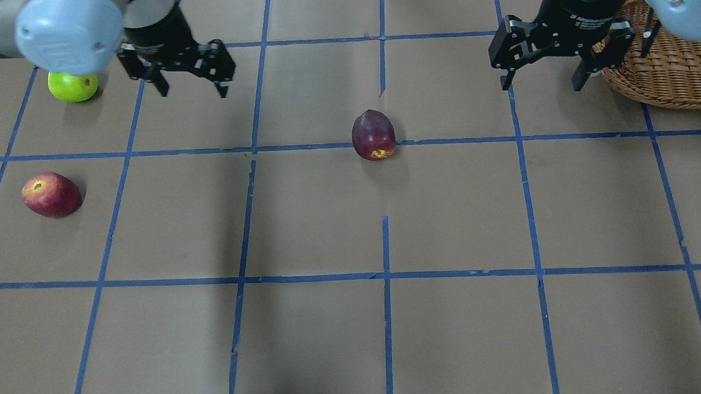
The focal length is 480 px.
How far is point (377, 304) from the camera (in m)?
0.77
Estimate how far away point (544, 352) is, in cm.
72.5
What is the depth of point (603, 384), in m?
0.70
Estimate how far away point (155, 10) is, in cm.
55.1
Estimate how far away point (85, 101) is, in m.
0.95
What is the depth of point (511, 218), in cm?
81.4
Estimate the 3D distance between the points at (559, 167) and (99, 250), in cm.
81.5
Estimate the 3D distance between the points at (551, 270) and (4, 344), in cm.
89.1
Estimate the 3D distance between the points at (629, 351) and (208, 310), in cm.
65.6
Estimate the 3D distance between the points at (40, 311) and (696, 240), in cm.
108.5
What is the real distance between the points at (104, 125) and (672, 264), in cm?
104.6
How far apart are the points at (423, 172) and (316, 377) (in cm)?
37.5
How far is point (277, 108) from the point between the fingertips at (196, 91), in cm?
22.3
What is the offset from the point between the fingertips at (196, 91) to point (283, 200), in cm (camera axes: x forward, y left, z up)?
12.4, -10.8, -17.8
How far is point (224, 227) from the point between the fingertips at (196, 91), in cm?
24.8
